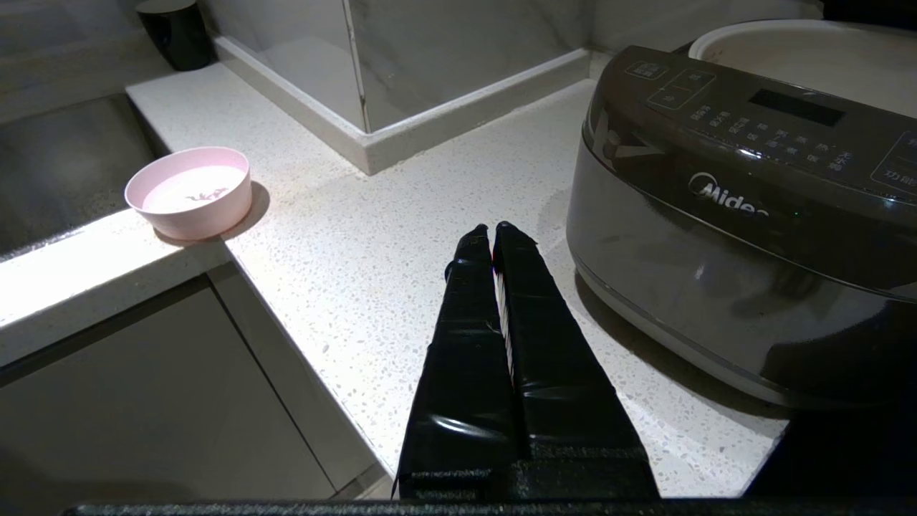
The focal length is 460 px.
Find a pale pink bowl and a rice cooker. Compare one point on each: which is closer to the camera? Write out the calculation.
Pale pink bowl: pixel (189, 190), depth ≈ 50.1 cm
Rice cooker: pixel (743, 217), depth ≈ 22.3 cm
Compare the depths: 22.3 < 50.1
Answer: rice cooker
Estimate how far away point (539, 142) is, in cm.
57.9
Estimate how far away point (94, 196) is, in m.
0.788
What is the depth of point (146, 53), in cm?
77.6
